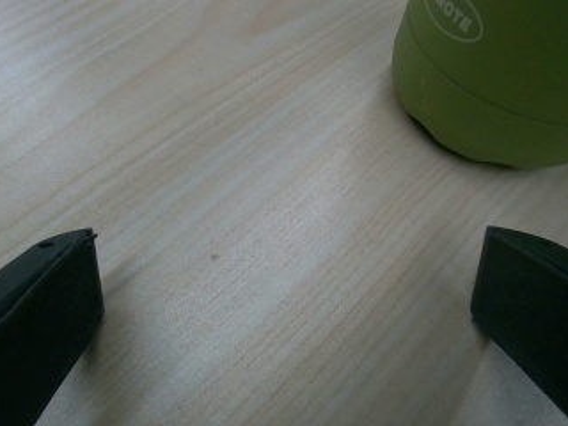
- How far is the spot at pixel (187, 158) from where the picture was taken in inches? Just the number.
= 4.6
- What's the distance from my viewpoint to the spot at pixel (563, 407) in inches? Just the number.
= 2.7
- Q: distance between the spot at pixel (563, 407) and the spot at pixel (320, 34) in inches? Just the number.
= 5.2
- Let me know the depth of the spot at pixel (348, 228). (Unit: inches) Just the number.
= 4.3
- depth of the spot at pixel (98, 94)
(Unit: inches) Just the number.
= 5.0
